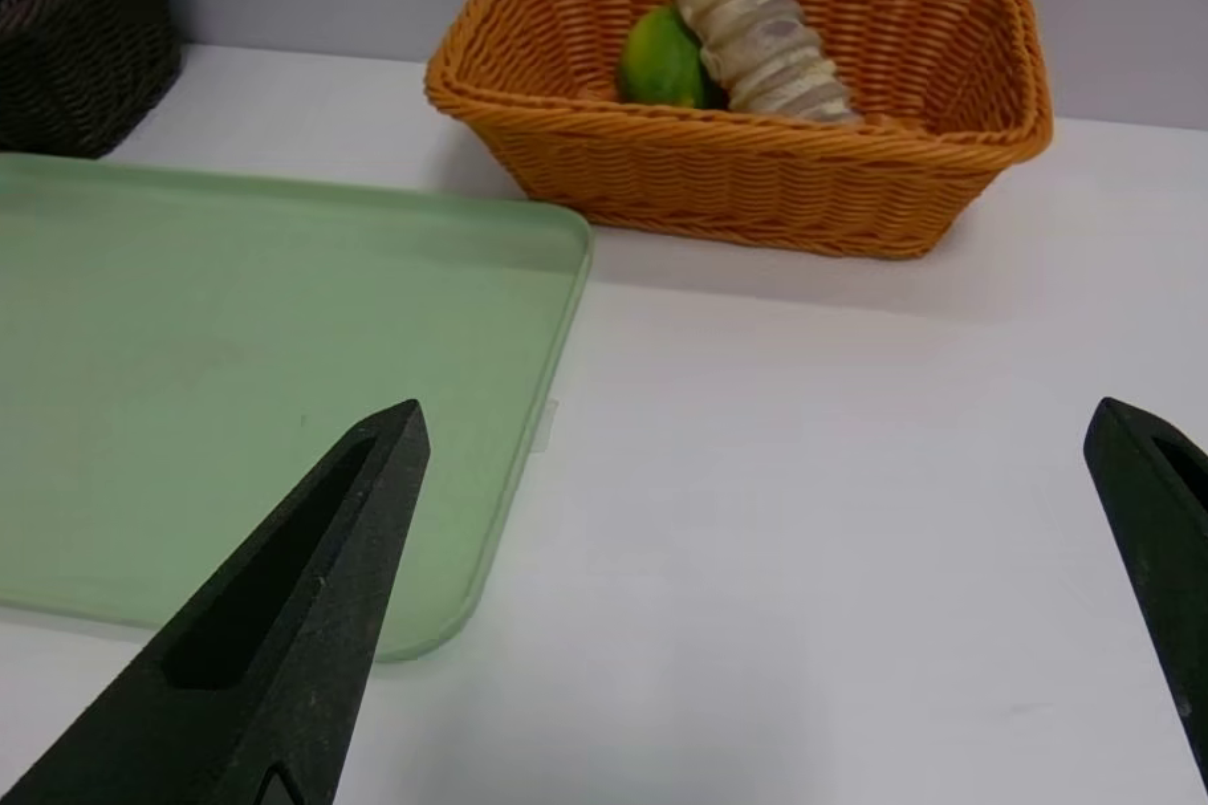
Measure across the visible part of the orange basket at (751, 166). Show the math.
Actual size ≈ 26.7 cm
Opposite edges: (456, 120), (1052, 120)
Size in pixels = 1052 - 456 = 596 px
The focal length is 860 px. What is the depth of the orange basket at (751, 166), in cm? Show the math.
Distance from the camera = focal length × actual size / size in pixels = 860 × 26.7 / 596 = 38.5 cm
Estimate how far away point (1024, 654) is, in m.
0.319
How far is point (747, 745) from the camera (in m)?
0.297
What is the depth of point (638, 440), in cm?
38.2
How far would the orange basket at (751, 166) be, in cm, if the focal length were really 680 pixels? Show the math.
Distance from the camera = focal length × actual size / size in pixels = 680 × 26.7 / 596 = 30.5 cm
